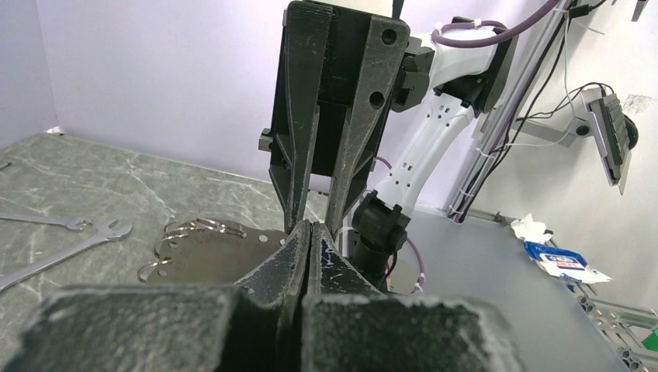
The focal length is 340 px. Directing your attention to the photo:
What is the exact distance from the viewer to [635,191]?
1089 millimetres

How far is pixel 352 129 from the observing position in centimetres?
16.9

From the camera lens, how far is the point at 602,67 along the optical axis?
0.774 metres

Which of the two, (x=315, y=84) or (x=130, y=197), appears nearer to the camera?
(x=315, y=84)

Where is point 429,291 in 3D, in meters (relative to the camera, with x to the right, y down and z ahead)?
(0.184, 0.187, 0.608)

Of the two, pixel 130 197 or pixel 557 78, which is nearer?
pixel 130 197

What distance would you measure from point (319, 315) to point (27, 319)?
53.7 centimetres

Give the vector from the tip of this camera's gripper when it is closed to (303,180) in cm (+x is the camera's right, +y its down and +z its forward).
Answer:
(-0.6, -2.1, 1.1)

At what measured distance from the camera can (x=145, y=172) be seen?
2.350 feet

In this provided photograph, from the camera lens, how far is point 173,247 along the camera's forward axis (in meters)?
0.553

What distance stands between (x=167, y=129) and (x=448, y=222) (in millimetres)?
723

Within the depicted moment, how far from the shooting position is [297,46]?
6.58 inches

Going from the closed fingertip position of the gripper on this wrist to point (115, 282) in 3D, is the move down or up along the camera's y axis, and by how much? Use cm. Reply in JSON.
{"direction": "down", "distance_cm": 11.7}

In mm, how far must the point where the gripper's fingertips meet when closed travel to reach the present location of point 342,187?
25

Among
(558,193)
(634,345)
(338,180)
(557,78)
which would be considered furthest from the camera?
(558,193)

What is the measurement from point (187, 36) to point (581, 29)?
85.2 cm

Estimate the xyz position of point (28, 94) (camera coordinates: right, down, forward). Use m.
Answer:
(-0.641, -0.201, 0.708)

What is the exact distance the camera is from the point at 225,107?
2.540 feet

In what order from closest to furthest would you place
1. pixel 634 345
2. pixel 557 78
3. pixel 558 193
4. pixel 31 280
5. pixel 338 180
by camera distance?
pixel 338 180
pixel 31 280
pixel 634 345
pixel 557 78
pixel 558 193

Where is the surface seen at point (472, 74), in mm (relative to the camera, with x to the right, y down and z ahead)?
(207, -162, 476)

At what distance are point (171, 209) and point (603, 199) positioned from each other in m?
1.288

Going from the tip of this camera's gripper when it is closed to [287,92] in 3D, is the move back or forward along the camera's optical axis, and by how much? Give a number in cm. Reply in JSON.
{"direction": "forward", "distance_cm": 2.0}

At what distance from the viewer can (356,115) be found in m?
0.171

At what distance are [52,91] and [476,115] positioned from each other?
90.9 centimetres

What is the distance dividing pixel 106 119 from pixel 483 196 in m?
1.039

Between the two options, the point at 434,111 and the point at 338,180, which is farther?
the point at 434,111

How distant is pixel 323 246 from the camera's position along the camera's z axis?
109mm
